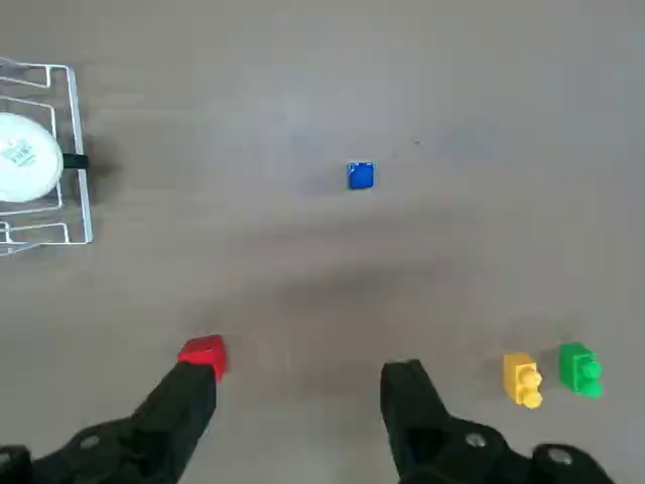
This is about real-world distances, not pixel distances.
Q1. Give me the direct distance from pixel (295, 104) to pixel (584, 15).
A1. ~39.3 cm

Q2. In this photo, does the red cube lie less than 20 cm from the point the shot was taken from? Write 1 for yes and 0 for no.
A2. 0

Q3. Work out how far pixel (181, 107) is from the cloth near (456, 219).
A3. cloth not visible

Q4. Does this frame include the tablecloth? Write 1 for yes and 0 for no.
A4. 0

Q5. Give a pixel on the blue cube, and its distance along the optical axis in cm.
A5. (360, 174), 49.5 cm

